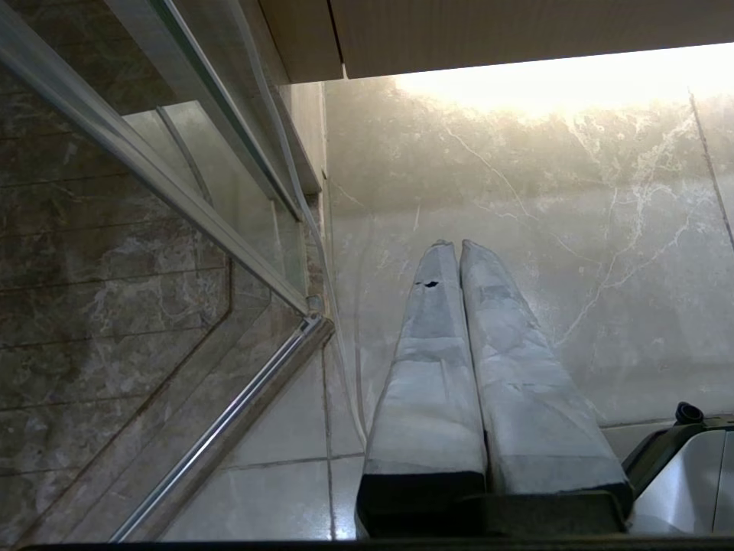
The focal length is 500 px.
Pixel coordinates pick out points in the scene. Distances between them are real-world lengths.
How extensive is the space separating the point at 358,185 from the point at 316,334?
0.23 meters

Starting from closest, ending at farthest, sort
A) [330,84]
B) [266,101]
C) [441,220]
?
1. [266,101]
2. [441,220]
3. [330,84]

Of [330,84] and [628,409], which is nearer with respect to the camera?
[628,409]

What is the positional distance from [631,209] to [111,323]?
0.73m

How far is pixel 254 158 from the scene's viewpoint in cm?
50.8

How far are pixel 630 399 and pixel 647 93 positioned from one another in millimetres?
465

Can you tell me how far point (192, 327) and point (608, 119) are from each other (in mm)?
669

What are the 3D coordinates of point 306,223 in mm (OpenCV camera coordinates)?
(-79, -69, 686)

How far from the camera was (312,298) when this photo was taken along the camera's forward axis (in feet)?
2.14

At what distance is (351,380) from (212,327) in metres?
0.20

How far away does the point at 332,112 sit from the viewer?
2.543 ft

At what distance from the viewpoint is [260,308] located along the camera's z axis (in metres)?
0.68

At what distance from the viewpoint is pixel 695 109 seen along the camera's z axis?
2.352ft

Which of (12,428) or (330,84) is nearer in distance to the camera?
(12,428)

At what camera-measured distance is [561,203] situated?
0.70 meters

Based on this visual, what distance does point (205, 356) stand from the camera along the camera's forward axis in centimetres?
66.3

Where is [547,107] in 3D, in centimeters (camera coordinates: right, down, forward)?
(27.6, -25.6, 74.1)

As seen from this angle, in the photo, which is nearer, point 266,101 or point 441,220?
point 266,101

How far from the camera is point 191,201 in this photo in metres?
0.33

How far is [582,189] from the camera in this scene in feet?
2.30

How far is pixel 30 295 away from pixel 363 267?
0.45 metres

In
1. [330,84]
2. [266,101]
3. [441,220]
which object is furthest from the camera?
[330,84]

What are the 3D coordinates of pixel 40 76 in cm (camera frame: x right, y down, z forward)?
(-13.4, -8.2, 22.0)
